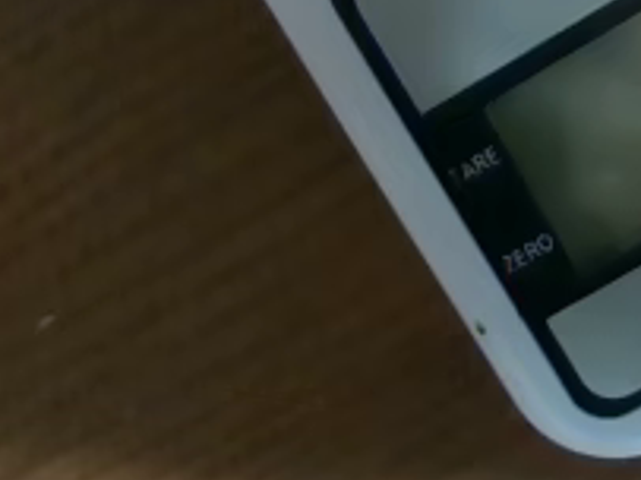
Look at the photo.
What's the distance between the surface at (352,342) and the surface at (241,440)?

Approximately 1.9cm.

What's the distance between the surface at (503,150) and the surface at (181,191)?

Approximately 4.5cm.

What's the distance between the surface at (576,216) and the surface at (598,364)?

Approximately 1.6cm.

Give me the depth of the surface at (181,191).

Around 13.2cm.

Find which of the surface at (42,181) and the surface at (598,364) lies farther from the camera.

My answer is the surface at (42,181).

